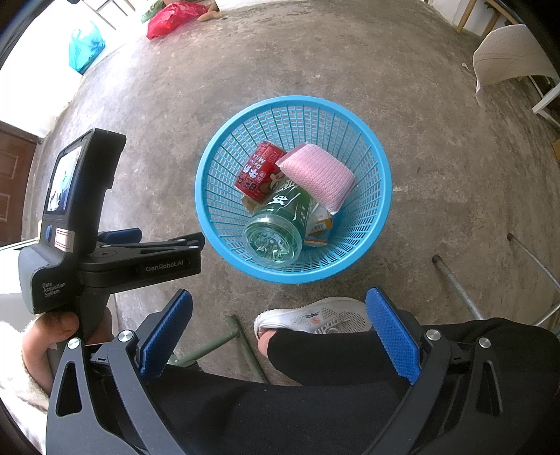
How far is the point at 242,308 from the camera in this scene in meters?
0.46

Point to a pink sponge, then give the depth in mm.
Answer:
(315, 174), 285 mm

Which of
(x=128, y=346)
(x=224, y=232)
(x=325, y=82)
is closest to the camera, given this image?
(x=128, y=346)

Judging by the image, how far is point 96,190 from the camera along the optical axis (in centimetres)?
9.1

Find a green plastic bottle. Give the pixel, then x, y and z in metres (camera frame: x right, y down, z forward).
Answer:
(280, 224), at (0.004, -0.008, 0.230)

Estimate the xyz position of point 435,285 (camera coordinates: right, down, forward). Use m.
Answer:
(0.373, 0.127, 0.393)

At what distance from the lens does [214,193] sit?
0.29 meters

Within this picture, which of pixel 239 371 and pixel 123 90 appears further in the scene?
pixel 123 90

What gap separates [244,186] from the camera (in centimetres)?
31.6

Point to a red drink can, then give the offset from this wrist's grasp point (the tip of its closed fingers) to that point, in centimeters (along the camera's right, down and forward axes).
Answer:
(257, 172), offset (-2.9, -12.4, 18.0)

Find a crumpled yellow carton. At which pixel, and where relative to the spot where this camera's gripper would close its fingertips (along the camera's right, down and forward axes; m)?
(320, 225), offset (0.069, -0.045, 0.209)

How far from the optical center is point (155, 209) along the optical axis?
527 millimetres

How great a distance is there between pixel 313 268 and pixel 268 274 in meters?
0.05

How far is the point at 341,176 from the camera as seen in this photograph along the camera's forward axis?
11.90 inches

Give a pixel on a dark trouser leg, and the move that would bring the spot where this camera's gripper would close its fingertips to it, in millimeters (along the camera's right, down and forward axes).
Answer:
(333,354), offset (72, 123, 113)

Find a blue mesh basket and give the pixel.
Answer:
(224,147)

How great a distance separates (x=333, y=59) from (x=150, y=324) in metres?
0.73

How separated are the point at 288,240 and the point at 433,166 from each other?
454mm

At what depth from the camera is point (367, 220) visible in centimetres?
25.8

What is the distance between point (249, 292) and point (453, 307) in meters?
0.51

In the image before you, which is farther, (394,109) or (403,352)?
(394,109)

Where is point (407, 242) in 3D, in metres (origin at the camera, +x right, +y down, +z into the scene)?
(0.291, 0.024, 0.417)

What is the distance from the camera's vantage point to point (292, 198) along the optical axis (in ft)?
0.89
